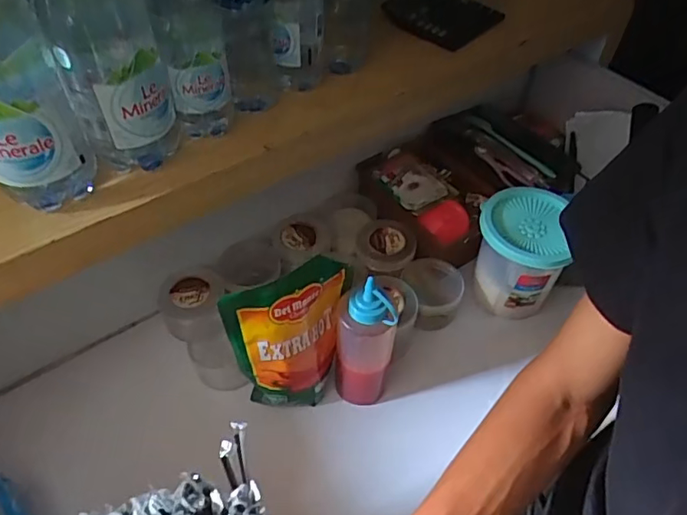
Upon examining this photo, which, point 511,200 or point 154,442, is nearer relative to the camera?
point 154,442

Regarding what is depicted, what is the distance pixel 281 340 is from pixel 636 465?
338 millimetres

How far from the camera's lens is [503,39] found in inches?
29.42

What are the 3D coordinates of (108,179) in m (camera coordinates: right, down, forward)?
(-0.232, -0.077, 0.526)

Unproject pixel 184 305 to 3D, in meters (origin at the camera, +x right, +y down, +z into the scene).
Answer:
(-0.215, 0.065, 0.721)

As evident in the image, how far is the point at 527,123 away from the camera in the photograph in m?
1.09

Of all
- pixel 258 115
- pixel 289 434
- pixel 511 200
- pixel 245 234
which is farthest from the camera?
pixel 245 234

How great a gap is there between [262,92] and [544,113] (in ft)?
2.33

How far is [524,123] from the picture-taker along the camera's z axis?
109.2 centimetres

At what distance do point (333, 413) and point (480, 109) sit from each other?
2.064 ft

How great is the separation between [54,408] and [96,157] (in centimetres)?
32.9

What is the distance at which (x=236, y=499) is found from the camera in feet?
1.33

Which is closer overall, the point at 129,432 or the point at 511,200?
the point at 129,432

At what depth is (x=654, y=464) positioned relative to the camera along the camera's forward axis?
36.1cm

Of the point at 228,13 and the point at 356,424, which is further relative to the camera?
the point at 356,424

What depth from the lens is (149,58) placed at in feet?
1.51

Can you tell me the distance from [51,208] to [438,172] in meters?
0.58

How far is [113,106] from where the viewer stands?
458mm

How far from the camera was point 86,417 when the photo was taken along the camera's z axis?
25.87 inches

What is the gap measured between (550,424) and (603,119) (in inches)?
24.15

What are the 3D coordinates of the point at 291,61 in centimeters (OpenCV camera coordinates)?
(-5.7, -21.6, 58.9)

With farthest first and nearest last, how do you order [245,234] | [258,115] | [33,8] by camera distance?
[245,234], [258,115], [33,8]

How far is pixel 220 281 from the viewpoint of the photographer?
30.14 inches
